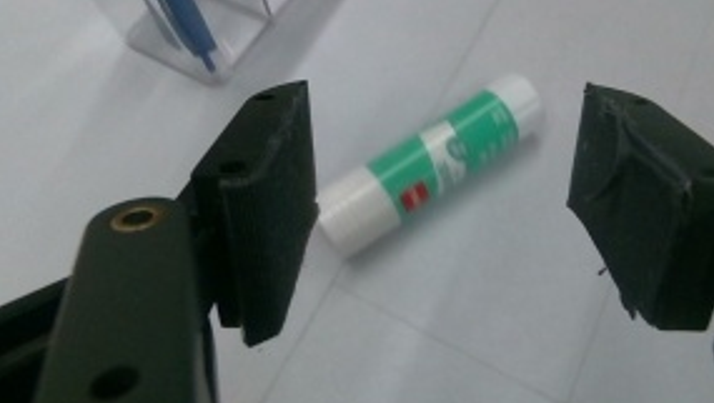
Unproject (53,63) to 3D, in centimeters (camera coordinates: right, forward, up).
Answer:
(-14.0, 26.3, 6.4)

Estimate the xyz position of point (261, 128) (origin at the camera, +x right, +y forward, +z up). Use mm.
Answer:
(-16, 96, 13)

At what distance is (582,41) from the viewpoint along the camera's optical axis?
23.4cm

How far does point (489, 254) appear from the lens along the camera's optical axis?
0.204 meters

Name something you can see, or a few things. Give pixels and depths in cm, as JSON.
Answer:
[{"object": "glue stick", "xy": [434, 163], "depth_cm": 19.6}]

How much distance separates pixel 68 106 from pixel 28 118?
0.058 feet

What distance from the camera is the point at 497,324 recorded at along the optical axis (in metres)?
0.194

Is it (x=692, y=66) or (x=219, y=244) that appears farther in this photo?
(x=692, y=66)

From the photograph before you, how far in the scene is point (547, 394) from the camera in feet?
0.600

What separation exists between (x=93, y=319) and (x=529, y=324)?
161 mm

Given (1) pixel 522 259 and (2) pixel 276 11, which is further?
(2) pixel 276 11

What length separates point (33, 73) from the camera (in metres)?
0.263

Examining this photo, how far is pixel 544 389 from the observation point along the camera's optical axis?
18.4 cm

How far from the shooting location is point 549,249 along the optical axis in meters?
0.201

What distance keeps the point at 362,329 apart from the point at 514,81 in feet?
0.360

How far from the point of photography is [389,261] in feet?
0.681

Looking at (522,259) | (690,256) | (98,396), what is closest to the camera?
(98,396)

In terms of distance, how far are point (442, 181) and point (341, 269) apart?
5.1 centimetres
